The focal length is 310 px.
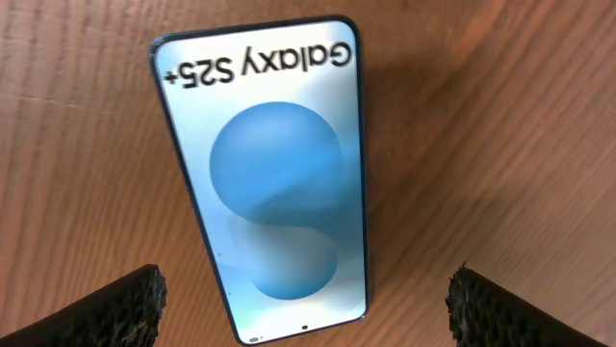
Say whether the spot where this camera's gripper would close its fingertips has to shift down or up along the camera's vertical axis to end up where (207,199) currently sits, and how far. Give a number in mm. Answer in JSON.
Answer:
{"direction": "up", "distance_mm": 23}

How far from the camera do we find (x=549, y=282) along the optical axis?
0.695 feet

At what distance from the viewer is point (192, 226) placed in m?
0.147

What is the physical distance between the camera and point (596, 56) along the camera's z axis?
0.145m

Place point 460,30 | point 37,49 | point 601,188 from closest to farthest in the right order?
1. point 37,49
2. point 460,30
3. point 601,188

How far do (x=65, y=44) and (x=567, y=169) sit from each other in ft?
0.790

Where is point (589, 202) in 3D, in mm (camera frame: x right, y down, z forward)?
(168, 17, 186)

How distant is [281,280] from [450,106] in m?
0.117

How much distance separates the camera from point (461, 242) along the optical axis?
181 mm

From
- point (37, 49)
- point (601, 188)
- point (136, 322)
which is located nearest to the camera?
point (136, 322)

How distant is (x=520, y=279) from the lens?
20.4 cm

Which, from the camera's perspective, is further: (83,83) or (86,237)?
(86,237)

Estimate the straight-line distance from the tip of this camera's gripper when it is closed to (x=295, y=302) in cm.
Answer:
7.9

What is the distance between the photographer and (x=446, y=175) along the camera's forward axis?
159mm

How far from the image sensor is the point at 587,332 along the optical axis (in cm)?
24.7

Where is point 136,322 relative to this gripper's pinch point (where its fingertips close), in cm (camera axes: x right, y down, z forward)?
(-4.5, 0.6, -1.3)

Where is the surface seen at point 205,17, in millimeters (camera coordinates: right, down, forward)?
(-38, -56, 112)

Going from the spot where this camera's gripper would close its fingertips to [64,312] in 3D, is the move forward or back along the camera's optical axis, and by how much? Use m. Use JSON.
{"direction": "back", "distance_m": 0.031}

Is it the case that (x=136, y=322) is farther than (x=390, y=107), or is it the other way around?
(x=390, y=107)

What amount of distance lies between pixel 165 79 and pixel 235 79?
0.081 feet

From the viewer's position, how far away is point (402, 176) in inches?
6.08

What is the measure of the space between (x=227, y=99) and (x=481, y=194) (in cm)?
13.9

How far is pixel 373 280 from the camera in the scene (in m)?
0.181

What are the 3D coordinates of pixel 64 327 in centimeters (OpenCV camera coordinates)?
(-4.7, 2.9, 5.9)

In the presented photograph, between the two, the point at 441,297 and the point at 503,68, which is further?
the point at 441,297

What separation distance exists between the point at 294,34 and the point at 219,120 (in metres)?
0.042

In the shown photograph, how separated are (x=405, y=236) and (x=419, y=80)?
0.083 m
